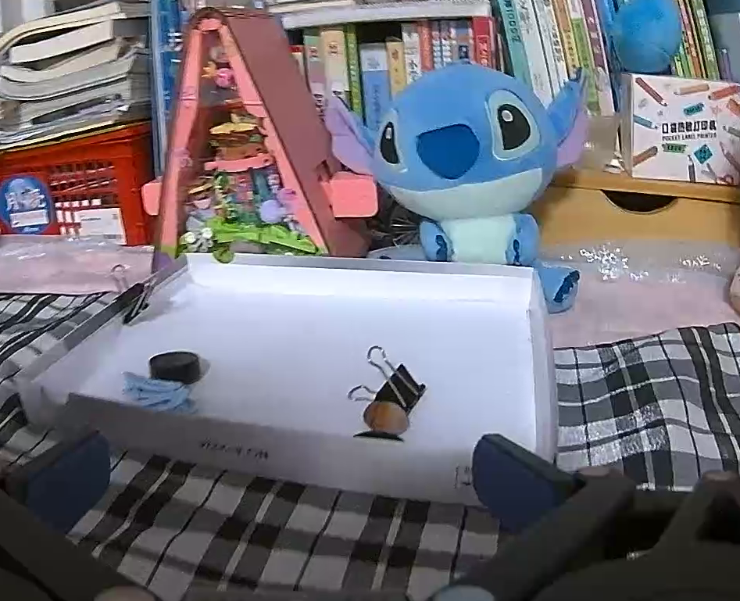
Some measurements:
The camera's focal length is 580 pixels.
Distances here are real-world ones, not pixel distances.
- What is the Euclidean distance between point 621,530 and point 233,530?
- About 204 millimetres, straight-line.
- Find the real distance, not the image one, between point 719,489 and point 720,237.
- Estimated: 504 millimetres.
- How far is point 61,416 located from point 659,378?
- The distance is about 353 millimetres.
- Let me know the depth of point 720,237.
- 484 millimetres from the camera.
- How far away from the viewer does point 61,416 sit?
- 297 millimetres, roughly.
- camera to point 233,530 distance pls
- 244 millimetres, roughly.
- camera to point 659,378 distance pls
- 320 millimetres.
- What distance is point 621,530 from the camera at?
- 80 millimetres from the camera.
